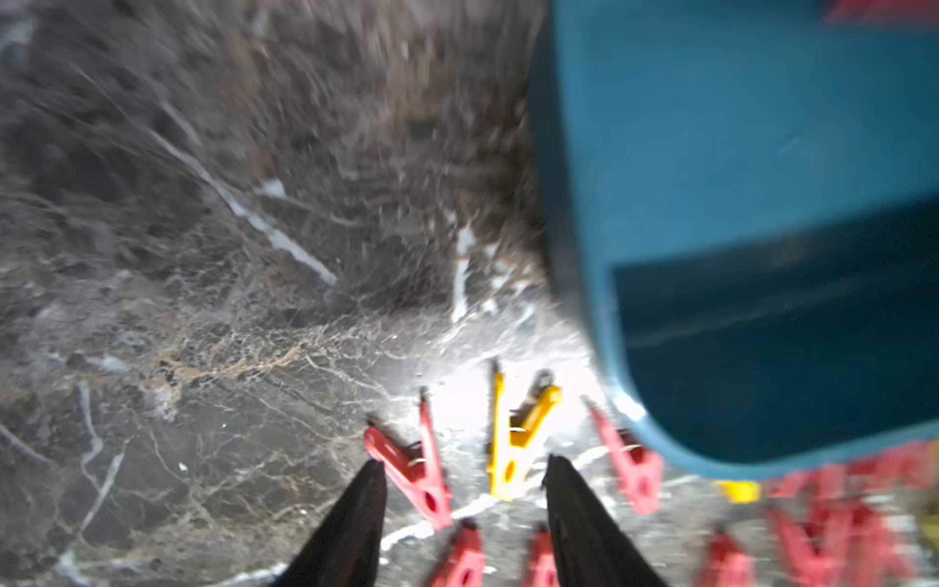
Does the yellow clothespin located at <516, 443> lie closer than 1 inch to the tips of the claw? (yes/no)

no

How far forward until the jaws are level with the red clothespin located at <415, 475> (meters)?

The red clothespin located at <415, 475> is 0.035 meters ahead.

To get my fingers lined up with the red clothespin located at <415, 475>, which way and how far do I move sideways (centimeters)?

That's 2.1 centimeters left.

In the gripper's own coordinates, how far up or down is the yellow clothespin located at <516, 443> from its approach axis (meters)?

The up/down offset of the yellow clothespin located at <516, 443> from the tool axis, in gripper coordinates, is 0.039 meters down.

